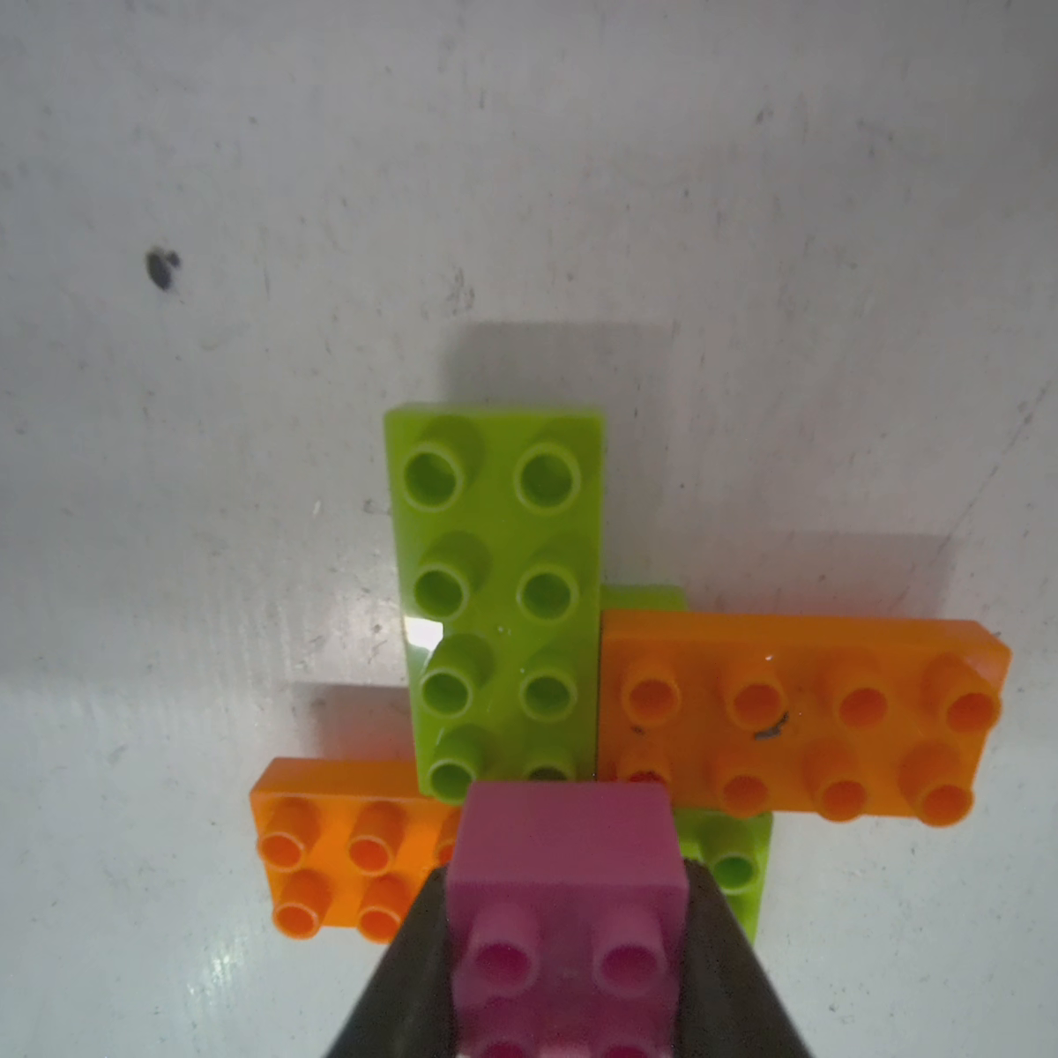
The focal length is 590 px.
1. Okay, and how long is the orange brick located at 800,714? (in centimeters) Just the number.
6
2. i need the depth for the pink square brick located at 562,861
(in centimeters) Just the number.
8
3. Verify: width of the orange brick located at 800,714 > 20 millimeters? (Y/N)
Y
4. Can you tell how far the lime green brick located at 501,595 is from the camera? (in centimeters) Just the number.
9
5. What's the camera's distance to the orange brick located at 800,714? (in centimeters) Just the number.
10
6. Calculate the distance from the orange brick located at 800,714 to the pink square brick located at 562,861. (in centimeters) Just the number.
5
